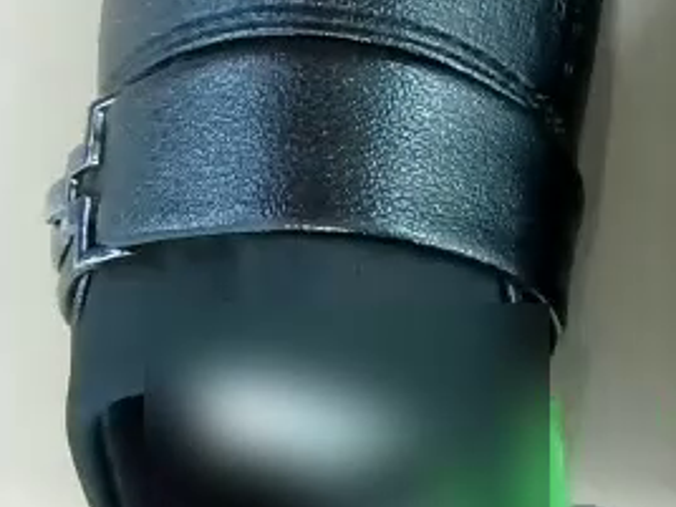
the spot at (518, 440) distance from viewpoint	10cm
the spot at (374, 399) z distance from camera	9cm
the spot at (336, 81) z-depth	10cm
est. distance the spot at (518, 440) to the spot at (288, 109)	4cm
the spot at (520, 303)–the spot at (198, 475) distance	4cm
